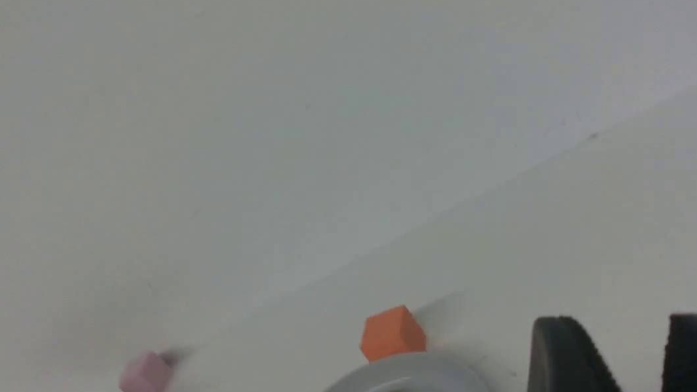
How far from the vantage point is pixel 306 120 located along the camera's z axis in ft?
1.82

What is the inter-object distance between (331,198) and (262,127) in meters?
0.10

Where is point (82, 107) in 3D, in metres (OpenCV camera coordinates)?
(-0.239, -0.080, 0.559)

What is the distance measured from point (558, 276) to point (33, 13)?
47.4 centimetres

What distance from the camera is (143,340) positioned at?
0.68 metres

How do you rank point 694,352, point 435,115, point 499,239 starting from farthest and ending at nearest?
point 435,115 → point 499,239 → point 694,352

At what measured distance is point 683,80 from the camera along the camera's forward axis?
52.1cm

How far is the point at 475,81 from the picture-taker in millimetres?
531

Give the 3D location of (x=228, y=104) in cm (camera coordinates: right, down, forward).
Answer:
(-10.8, -8.2, 55.2)

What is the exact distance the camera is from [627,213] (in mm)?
437

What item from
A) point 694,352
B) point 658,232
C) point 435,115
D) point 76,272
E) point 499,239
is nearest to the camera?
point 694,352

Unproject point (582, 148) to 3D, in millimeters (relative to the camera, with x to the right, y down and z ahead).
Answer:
(216, -44, 546)

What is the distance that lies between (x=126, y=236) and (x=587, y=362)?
591mm

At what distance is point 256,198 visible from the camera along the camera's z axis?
23.42 inches

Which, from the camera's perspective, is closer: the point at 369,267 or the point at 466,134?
the point at 466,134

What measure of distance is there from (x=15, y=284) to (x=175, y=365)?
7.31 inches

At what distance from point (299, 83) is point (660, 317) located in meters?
0.35

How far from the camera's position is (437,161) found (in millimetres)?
567

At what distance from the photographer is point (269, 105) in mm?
551

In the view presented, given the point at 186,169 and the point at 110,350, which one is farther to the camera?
the point at 110,350

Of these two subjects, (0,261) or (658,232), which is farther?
(0,261)

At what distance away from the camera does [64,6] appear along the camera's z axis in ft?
1.71

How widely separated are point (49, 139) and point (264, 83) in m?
0.21
